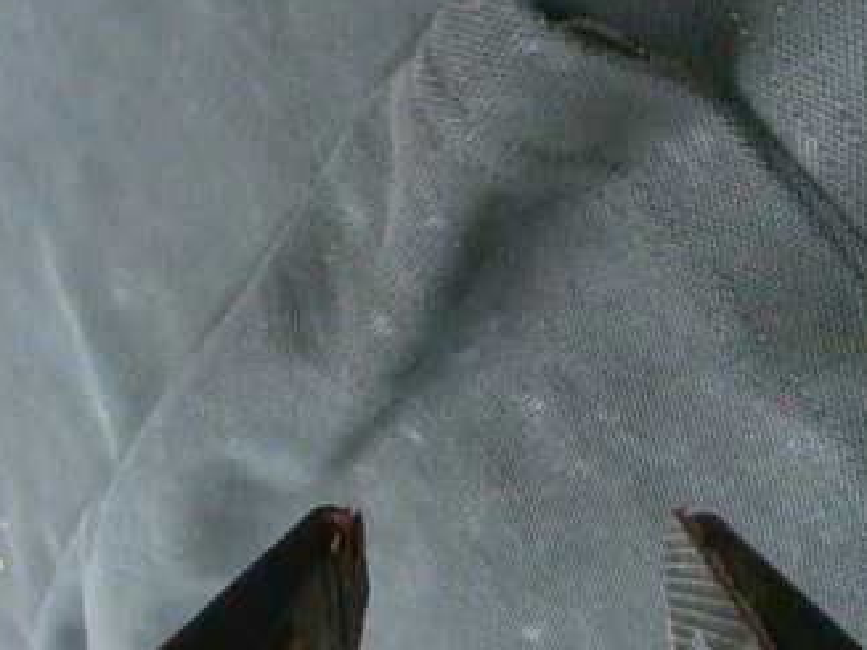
Prompt: How much farther forward along the gripper's pointing direction is the fabric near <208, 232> than the fingertips, in centimetres?
Response: 7.9

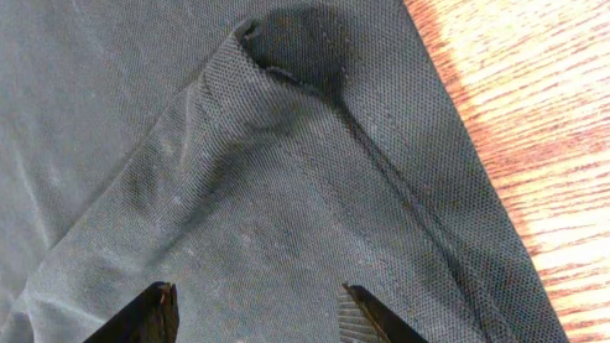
Prompt: How much farther forward along the gripper's pointing direction is the fabric near <160, 113> than the fingertips, in centimetres?
Response: 6.6

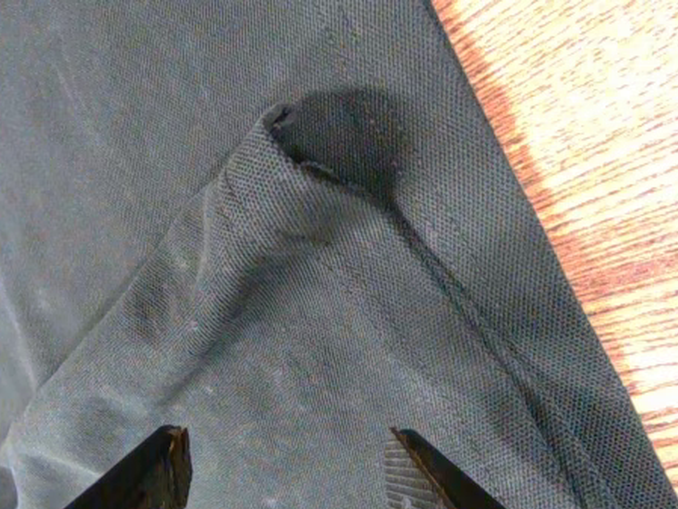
Prompt: How much farther forward along the gripper's pointing direction is the fabric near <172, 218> than the fingertips, in centimetres?
Response: 6.6

